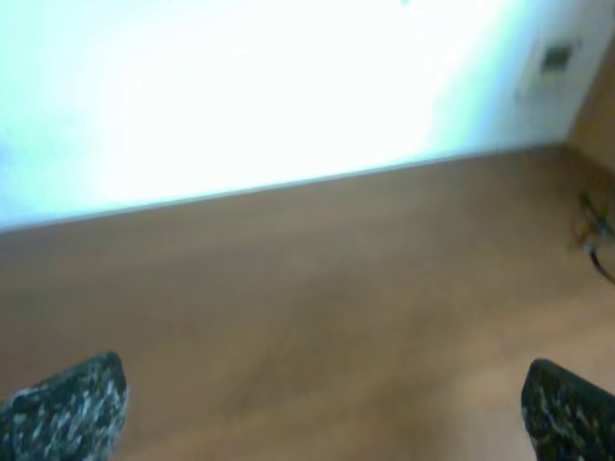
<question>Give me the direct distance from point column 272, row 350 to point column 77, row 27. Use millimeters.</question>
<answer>485 millimeters</answer>
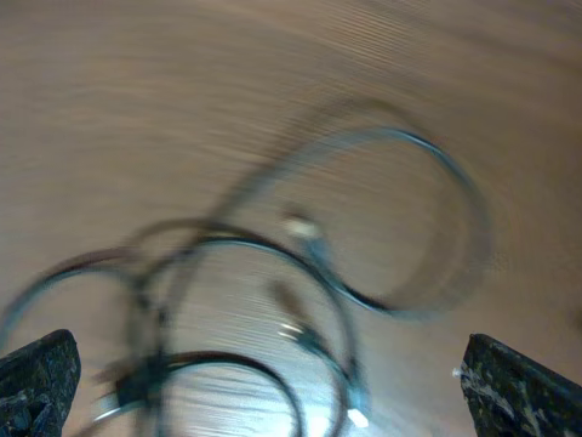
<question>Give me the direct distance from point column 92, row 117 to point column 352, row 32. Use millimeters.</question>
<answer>194 millimeters</answer>
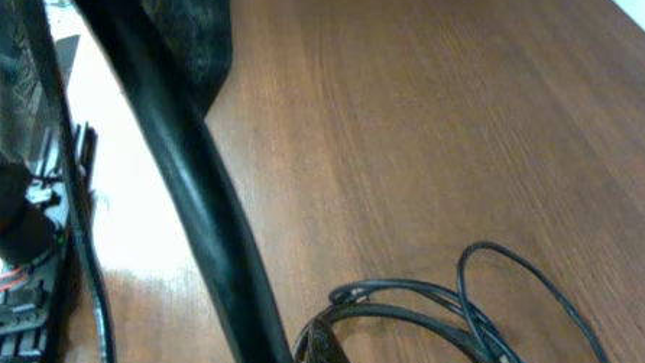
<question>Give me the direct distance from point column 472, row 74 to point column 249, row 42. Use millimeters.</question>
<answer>333 millimeters</answer>
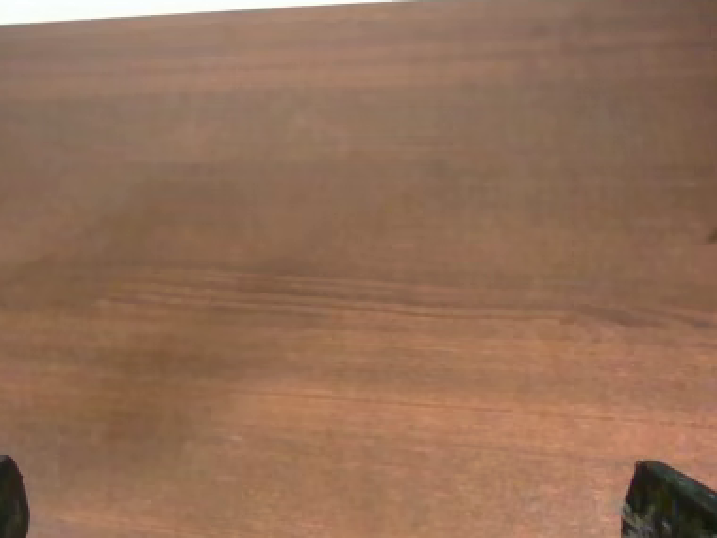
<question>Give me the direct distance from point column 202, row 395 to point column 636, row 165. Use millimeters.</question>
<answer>411 millimeters</answer>
